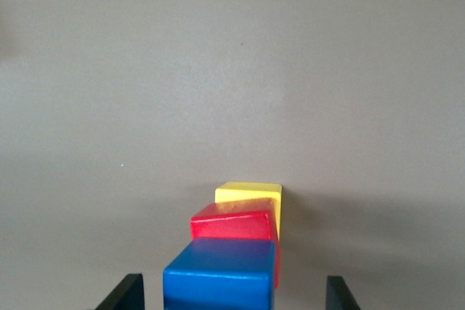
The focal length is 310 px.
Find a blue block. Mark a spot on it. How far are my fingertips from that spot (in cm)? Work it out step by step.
Where the fingertips would meet: at (238, 283), depth ≈ 16.4 cm
Blue block: at (218, 282), depth ≈ 13.9 cm
Ahead = object depth - fingertip depth = 13.9 - 16.4 = -2.5 cm
Right of the fingertips ≈ -0.7 cm
Down from the fingertips ≈ -1.0 cm
Straight-line distance = √(ahead² + right² + down²) = √((-2.5)² + (-0.7)² + (-1.0)²) = 2.8 cm
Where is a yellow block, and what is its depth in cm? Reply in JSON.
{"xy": [233, 191], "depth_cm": 23.0}
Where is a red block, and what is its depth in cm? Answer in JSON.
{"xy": [239, 219], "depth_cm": 18.3}
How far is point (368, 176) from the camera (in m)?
0.269
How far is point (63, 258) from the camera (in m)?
0.301
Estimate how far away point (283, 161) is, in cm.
27.5
